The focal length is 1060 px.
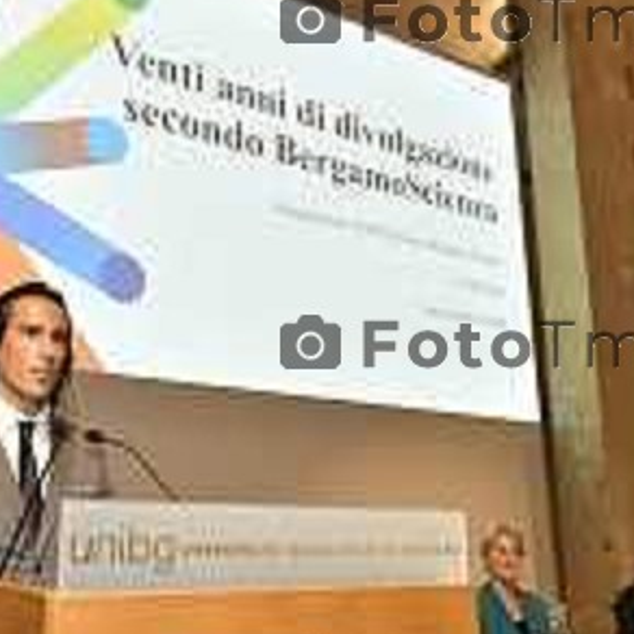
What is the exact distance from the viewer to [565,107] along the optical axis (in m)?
6.69

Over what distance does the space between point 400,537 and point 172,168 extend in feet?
7.38

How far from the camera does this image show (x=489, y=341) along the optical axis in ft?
16.2

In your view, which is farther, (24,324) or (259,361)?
(259,361)

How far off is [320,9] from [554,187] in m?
2.62

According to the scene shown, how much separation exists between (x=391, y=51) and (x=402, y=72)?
11cm

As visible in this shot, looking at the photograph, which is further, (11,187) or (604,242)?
(604,242)

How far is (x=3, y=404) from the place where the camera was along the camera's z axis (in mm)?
3332

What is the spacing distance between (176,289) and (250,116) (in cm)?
82

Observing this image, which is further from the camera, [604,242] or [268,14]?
[604,242]

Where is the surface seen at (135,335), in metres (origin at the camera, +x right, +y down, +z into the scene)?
(-0.64, 0.07, 3.73)

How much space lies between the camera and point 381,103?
15.4ft

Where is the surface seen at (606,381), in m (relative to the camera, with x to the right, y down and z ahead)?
(1.66, 0.37, 6.41)

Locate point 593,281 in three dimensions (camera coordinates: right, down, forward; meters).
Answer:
(1.62, -0.22, 6.53)

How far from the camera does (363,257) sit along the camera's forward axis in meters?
4.48

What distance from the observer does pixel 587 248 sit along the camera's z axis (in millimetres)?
6529

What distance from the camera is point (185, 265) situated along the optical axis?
3935mm

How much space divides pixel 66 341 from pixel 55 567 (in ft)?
6.31

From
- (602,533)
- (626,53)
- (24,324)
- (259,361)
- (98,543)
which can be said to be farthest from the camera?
(626,53)

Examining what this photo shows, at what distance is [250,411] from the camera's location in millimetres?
4660

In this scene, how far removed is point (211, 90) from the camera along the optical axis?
13.6 ft

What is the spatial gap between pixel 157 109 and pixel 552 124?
137 inches

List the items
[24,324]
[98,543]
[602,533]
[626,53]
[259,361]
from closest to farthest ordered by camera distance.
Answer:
[98,543] < [24,324] < [259,361] < [602,533] < [626,53]
